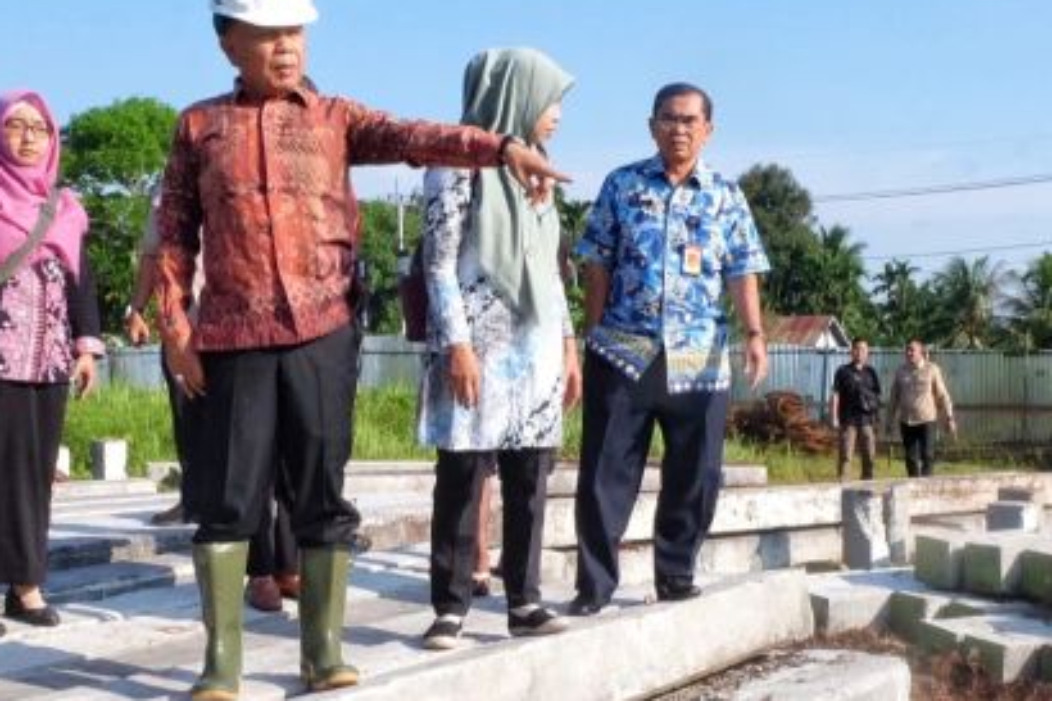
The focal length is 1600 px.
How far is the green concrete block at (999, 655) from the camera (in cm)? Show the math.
Edges: (958, 650), (1037, 655)
Real size ≈ 33.1 cm
Size in the image = √((1037 - 958)² + (655 - 650)²) = 79 px
Distance from the camera = focal length · real size / size in the image = 1600 · 33.1 / 79 = 670.4 cm
